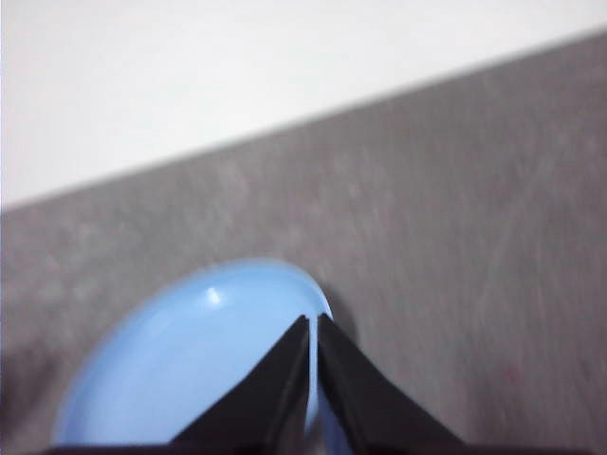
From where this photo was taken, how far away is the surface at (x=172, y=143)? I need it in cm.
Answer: Close to 77.8 centimeters.
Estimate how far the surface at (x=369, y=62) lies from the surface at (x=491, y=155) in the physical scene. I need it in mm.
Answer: It's about 315 millimeters.
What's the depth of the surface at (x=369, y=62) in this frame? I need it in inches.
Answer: Roughly 26.8 inches.
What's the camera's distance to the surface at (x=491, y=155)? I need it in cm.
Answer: I'd say 44.5 centimeters.
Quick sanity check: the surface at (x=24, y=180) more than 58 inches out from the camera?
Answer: nope
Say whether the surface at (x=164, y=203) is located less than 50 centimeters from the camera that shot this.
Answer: nope
